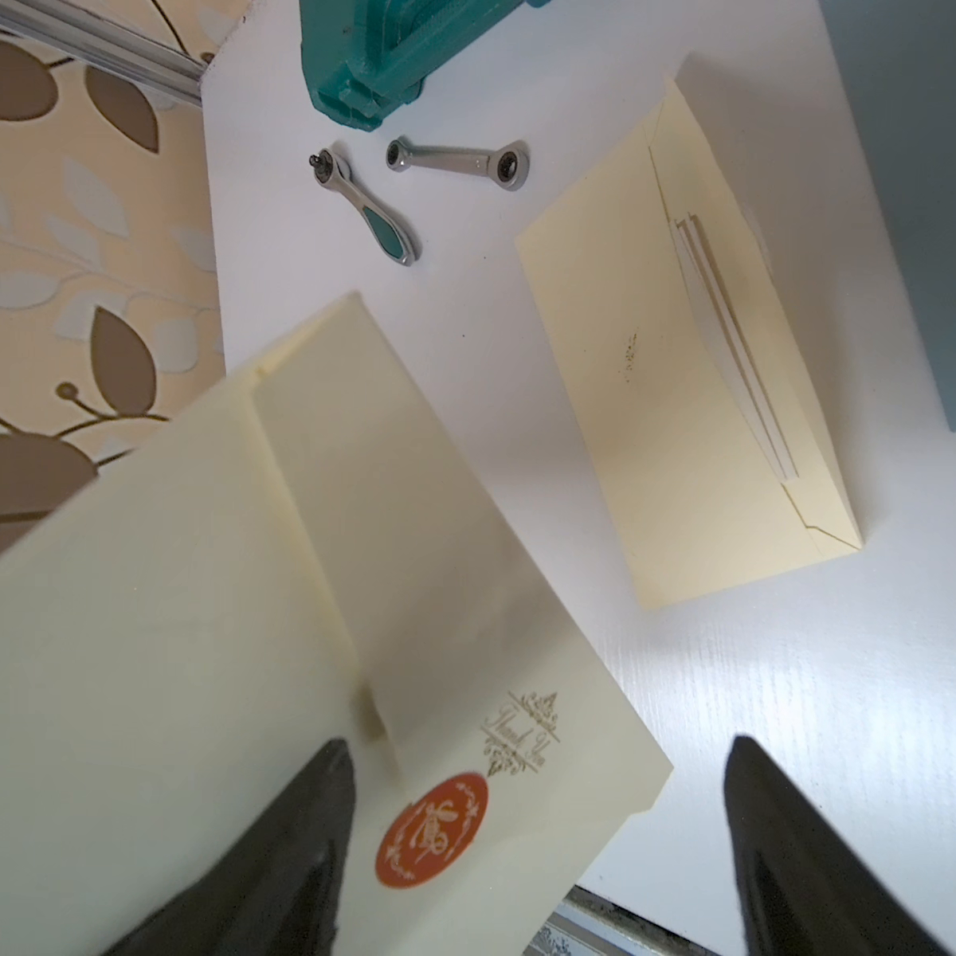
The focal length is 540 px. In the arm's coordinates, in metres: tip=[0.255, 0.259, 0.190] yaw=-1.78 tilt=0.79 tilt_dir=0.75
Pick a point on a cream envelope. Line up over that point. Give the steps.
Cream envelope: pixel (127, 703)
Going straight down, the gripper lands at: (801, 579)
Error right in the image ≈ -0.038 m
Error up in the image ≈ 0.019 m (measured parallel to the ground, though from here the point appears below the landing spot)
Image right, in the arm's axes = (cos(yaw), sin(yaw)) = (cos(-1.78), sin(-1.78)) = (-0.208, -0.978)
Image up, in the arm's axes = (-sin(yaw), cos(yaw)) = (0.978, -0.208)
Move = error right × image right + error up × image up = -0.038 × (-0.208, -0.978) + 0.019 × (0.978, -0.208) = (0.026, 0.033) m
Goal = tip + move = (0.255, 0.259) + (0.026, 0.033) = (0.281, 0.292) m
Distance to move = √(0.026² + 0.033²) = 0.042 m
Lined up already (within 0.02 m)? 0.042 ≥ 0.02, so no
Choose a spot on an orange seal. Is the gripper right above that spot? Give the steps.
Orange seal: pixel (432, 827)
Going straight down, the gripper lands at: (801, 579)
Error right in the image ≈ -0.026 m
Error up in the image ≈ -0.020 m
Image right, in the arm's axes = (cos(yaw), sin(yaw)) = (cos(-1.78), sin(-1.78)) = (-0.208, -0.978)
Image up, in the arm's axes = (-sin(yaw), cos(yaw)) = (0.978, -0.208)
Move = error right × image right + error up × image up = -0.026 × (-0.208, -0.978) + (-0.020) × (0.978, -0.208) = (-0.014, 0.030) m
Goal = tip + move = (0.255, 0.259) + (-0.014, 0.030) = (0.241, 0.289) m
Distance to move = √((-0.014)² + 0.030²) = 0.033 m
Lined up (within 0.02 m)? 0.033 ≥ 0.02, so no
